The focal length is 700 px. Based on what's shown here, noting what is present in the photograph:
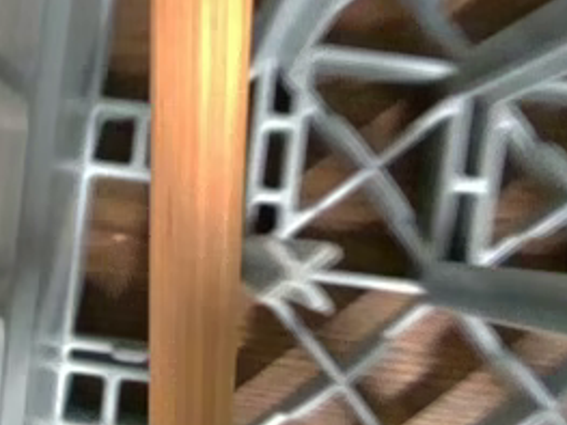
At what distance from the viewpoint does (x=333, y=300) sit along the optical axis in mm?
190

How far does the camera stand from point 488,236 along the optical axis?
0.193 m

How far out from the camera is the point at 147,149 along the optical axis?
18.3 cm

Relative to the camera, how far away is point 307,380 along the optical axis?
19.5 cm

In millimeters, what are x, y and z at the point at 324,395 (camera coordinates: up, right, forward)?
(-45, 10, 172)

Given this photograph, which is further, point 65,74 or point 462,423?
point 462,423

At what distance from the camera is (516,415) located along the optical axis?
0.187 meters

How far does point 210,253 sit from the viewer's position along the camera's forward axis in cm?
6.4

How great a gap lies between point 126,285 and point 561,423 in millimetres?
126

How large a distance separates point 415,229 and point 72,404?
0.101 metres

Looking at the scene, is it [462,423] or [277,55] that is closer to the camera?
[277,55]

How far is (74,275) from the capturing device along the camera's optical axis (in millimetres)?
176

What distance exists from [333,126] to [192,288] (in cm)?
12.4

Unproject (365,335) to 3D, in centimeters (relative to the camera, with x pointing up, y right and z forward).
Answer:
(-3.3, 2.1, 19.1)

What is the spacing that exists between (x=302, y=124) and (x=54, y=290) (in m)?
0.075

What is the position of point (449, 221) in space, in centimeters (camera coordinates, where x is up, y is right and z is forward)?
(-0.3, 4.1, 18.9)

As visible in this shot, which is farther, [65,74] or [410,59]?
[410,59]

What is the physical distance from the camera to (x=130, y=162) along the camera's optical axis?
0.177 metres

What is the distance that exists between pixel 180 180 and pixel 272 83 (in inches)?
4.85

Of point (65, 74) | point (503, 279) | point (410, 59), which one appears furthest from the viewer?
point (410, 59)

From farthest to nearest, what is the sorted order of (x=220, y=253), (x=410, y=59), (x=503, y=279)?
1. (x=410, y=59)
2. (x=503, y=279)
3. (x=220, y=253)

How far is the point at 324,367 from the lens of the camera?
176 millimetres

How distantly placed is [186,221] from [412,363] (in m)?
0.152
